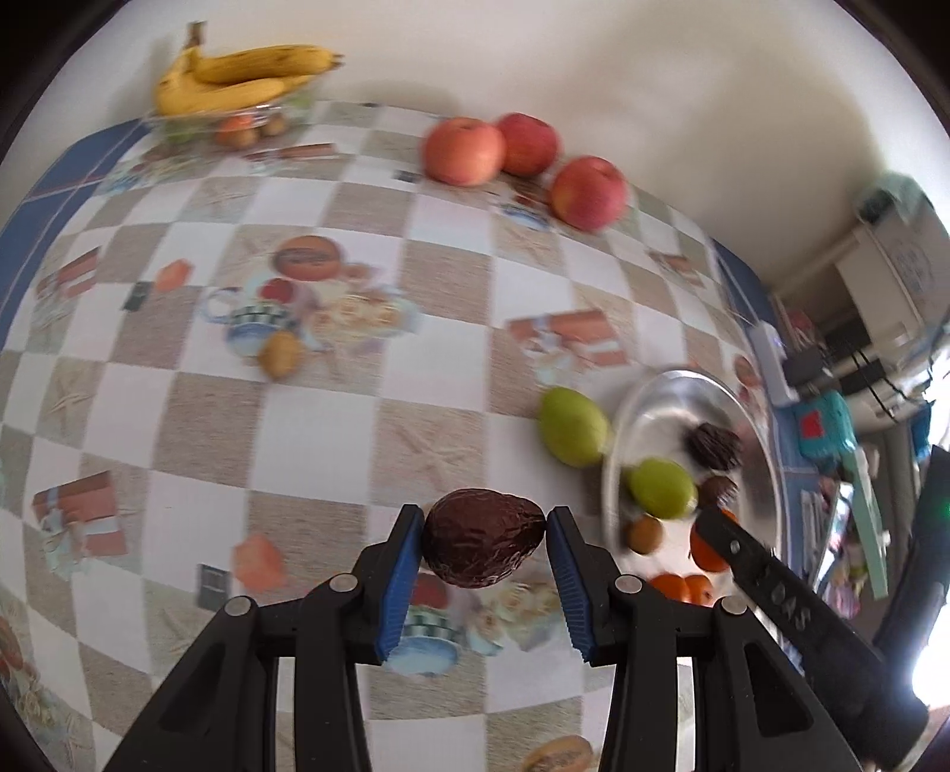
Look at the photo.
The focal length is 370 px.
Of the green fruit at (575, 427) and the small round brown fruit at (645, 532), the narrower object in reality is the small round brown fruit.
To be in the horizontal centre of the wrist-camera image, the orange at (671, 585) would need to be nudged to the left.
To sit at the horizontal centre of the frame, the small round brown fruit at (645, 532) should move left.
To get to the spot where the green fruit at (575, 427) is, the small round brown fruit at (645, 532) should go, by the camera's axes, 5.3 centimetres left, 6.9 centimetres up and 1.0 centimetres back.
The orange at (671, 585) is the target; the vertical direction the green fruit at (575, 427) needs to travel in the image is down.
